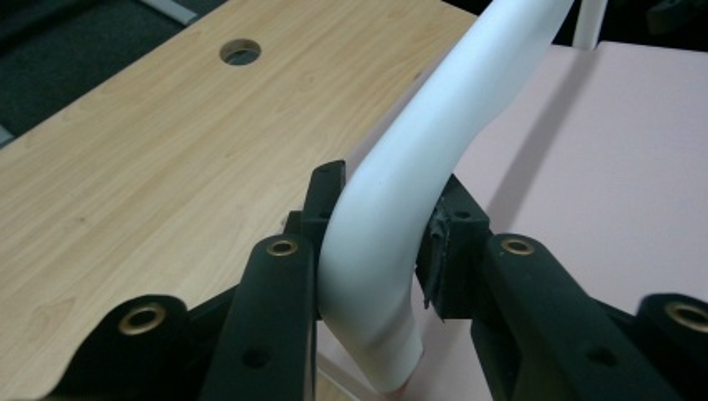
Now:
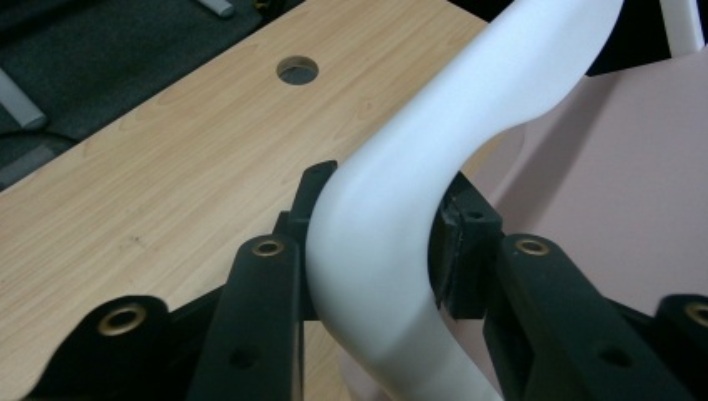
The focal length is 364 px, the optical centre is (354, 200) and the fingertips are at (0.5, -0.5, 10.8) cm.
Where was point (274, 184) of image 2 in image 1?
[218, 158]
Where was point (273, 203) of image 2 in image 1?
[216, 175]
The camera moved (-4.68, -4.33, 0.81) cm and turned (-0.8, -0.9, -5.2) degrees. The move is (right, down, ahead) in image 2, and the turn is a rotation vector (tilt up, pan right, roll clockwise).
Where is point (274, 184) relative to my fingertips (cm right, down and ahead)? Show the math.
In image 1: (218, 158)
Lens distortion: small
Corrected for the turn = (218, 158) rotated by (0.8, 0.9, 5.2) degrees = (229, 141)
Parallax in x = 229 − 274 = -45 px
Pixels from centre = 229 − 354 = -125 px
Depth = (focal length × move right − pixels from centre × move ahead) ÷ parallax = (364 × (-4.68) − (-125) × 0.81) ÷ (-45) = (-1703.52 − (-101.25)) ÷ (-45) = -1602.27 ÷ (-45) = 35.6 cm
Right of the camera = (x − centre x) × depth ÷ focal length = (274 − 354) × 35.6 ÷ 364 = -7.8 cm
Down from the camera = (y − centre y) × depth ÷ focal length = (184 − 200) × 35.6 ÷ 364 = -1.6 cm
From the fingertips = (right, down, depth) − fingertips = (-7.8, -1.6, 35.6) − (0.5, -0.5, 10.8) = (-8.3, -1.1, 24.8) cm
Between the fingers? no
